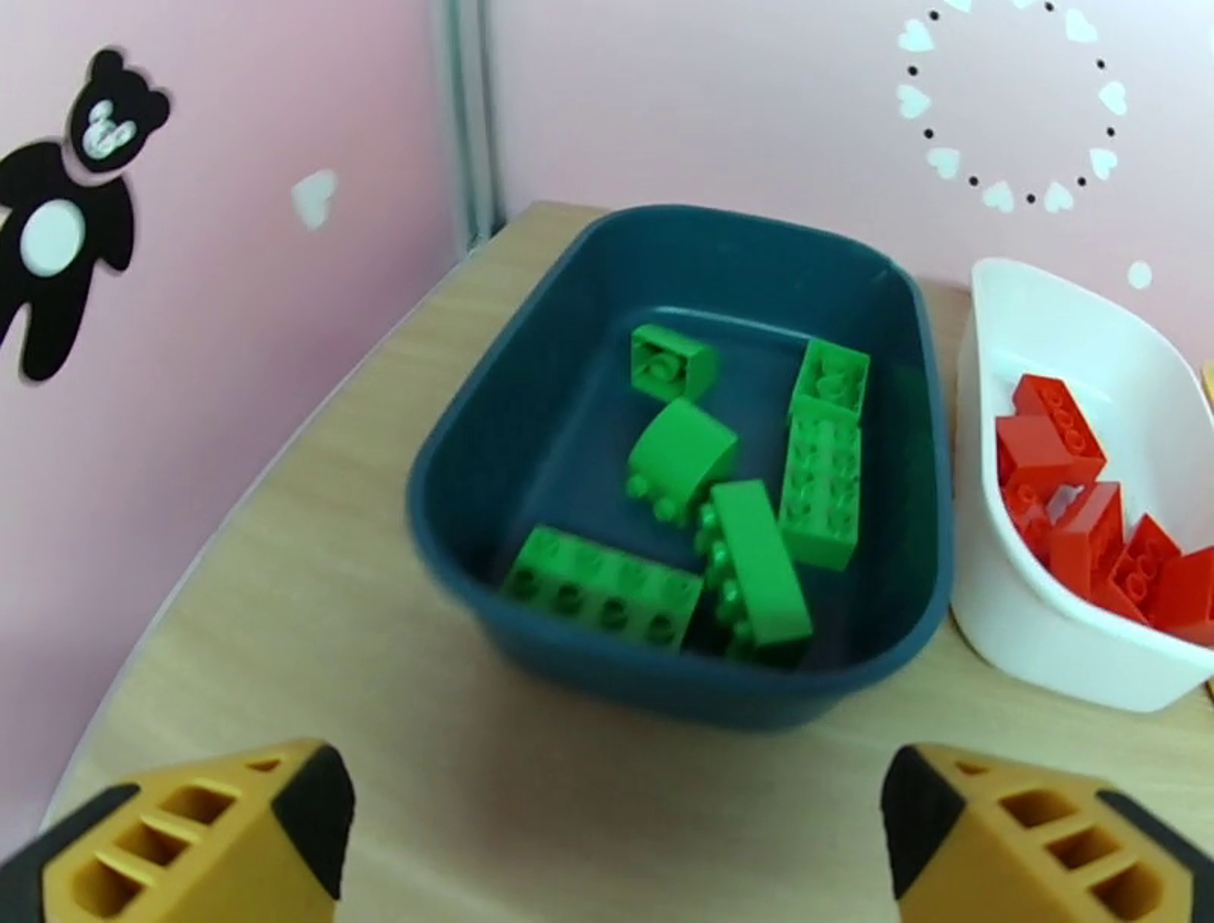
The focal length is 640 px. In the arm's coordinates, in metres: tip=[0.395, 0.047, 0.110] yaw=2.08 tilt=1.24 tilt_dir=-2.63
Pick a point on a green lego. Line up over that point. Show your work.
Green lego: at (685, 450)
Where the gripper would land: (619, 869)
Error right in the picture: about 0.025 m
Error up in the picture: about 0.146 m
Picture right, in the arm's axes = (cos(yaw), sin(yaw)) = (cos(2.08), sin(2.08)) = (-0.487, 0.873)
Picture up, in the arm's axes = (-sin(yaw), cos(yaw)) = (-0.873, -0.487)
Move = error right * picture right + error up * picture up = 0.025 * (-0.487, 0.873) + 0.146 * (-0.873, -0.487) = (-0.140, -0.049) m
New position = tip + move = (0.395, 0.047) + (-0.140, -0.049) = (0.255, -0.002) m
Length of the move = sqrt((-0.140)^2 + (-0.049)^2) = 0.148 m
Lined up before moving (within 0.02 m)? 0.148 >= 0.02, so no
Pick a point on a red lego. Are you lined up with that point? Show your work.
Red lego: at (1038, 395)
Where the gripper would land: (619, 869)
Error right in the picture: about 0.221 m
Error up in the picture: about 0.191 m
Picture right, in the arm's axes = (cos(yaw), sin(yaw)) = (cos(2.08), sin(2.08)) = (-0.487, 0.873)
Picture up, in the arm's axes = (-sin(yaw), cos(yaw)) = (-0.873, -0.487)
Move = error right * picture right + error up * picture up = 0.221 * (-0.487, 0.873) + 0.191 * (-0.873, -0.487) = (-0.274, 0.100) m
New position = tip + move = (0.395, 0.047) + (-0.274, 0.100) = (0.121, 0.147) m
Length of the move = sqrt((-0.274)^2 + 0.100^2) = 0.292 m
Lined up (within 0.02 m)? 0.292 >= 0.02, so no
